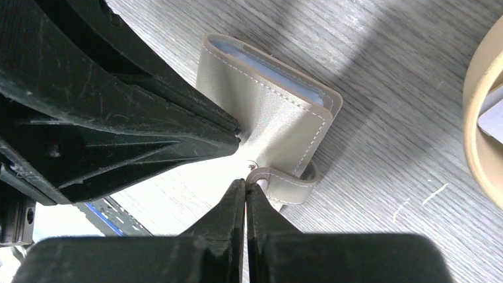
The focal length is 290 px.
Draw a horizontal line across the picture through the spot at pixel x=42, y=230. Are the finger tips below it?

no

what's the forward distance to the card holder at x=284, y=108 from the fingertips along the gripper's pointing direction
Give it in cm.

1.5

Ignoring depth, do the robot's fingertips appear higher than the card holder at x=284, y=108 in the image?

no

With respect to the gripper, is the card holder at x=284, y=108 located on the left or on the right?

right

